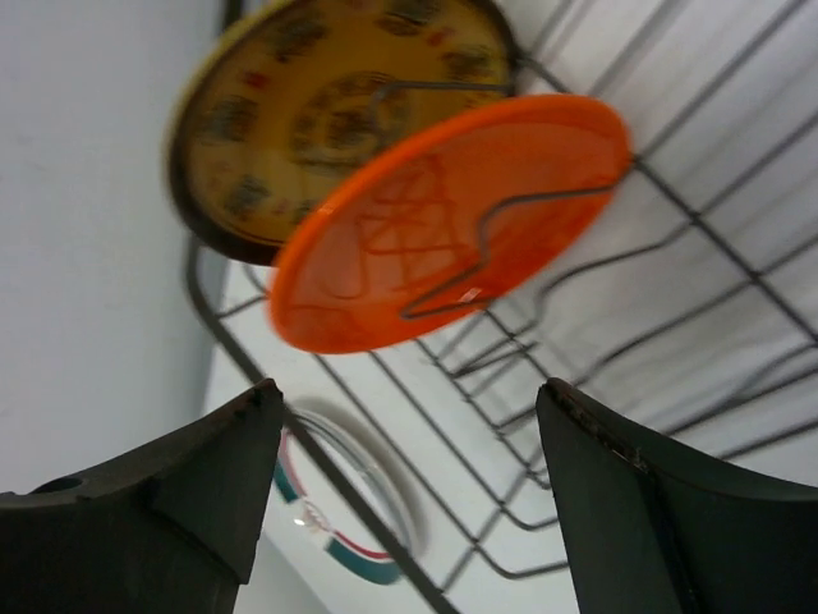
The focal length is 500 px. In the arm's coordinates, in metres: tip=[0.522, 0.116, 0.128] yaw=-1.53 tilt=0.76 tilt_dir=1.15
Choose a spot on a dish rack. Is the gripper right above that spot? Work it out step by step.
Dish rack: pixel (520, 344)
Going straight down, the gripper lands at: (591, 249)
Error right in the picture ≈ -0.030 m
Error up in the picture ≈ -0.066 m
Picture right, in the arm's axes = (cos(yaw), sin(yaw)) = (cos(-1.53), sin(-1.53)) = (0.041, -0.999)
Picture up, in the arm's axes = (-sin(yaw), cos(yaw)) = (0.999, 0.041)
Move = error right · picture right + error up · picture up = -0.030 · (0.041, -0.999) + (-0.066) · (0.999, 0.041) = (-0.067, 0.027) m
New position = tip + move = (0.522, 0.116) + (-0.067, 0.027) = (0.455, 0.143) m
Distance to move = √((-0.067)² + 0.027²) = 0.072 m
Lined up (within 0.02 m)? 0.072 ≥ 0.02, so no
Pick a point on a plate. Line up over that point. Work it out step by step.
Plate: pixel (345, 267)
Going straight down, the gripper lands at: (591, 249)
Error right in the picture ≈ -0.038 m
Error up in the picture ≈ 0.024 m (as if seen from straight overhead; perspective puts the point's pixel below the landing spot)
Picture right, in the arm's axes = (cos(yaw), sin(yaw)) = (cos(-1.53), sin(-1.53)) = (0.041, -0.999)
Picture up, in the arm's axes = (-sin(yaw), cos(yaw)) = (0.999, 0.041)
Move = error right · picture right + error up · picture up = -0.038 · (0.041, -0.999) + 0.024 · (0.999, 0.041) = (0.022, 0.039) m
New position = tip + move = (0.522, 0.116) + (0.022, 0.039) = (0.544, 0.155) m
Distance to move = √(0.022² + 0.039²) = 0.045 m
Lined up already (within 0.02 m)? 0.045 ≥ 0.02, so no
